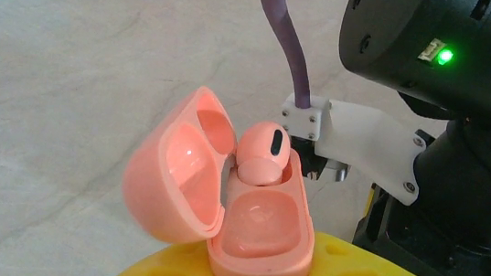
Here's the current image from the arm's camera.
Query: I'm trying to tell which is farther from the camera, the seated earbud or the lid.
a) the lid
b) the seated earbud
Result: b
Query: is the seated earbud thinner than 1.1 inches across
a) Yes
b) No
Result: a
Query: What is the distance between the lid at (171, 185) and the pinkish-orange charging case at (261, 238), measured point to point? A rough figure will do.
Result: 1 inch
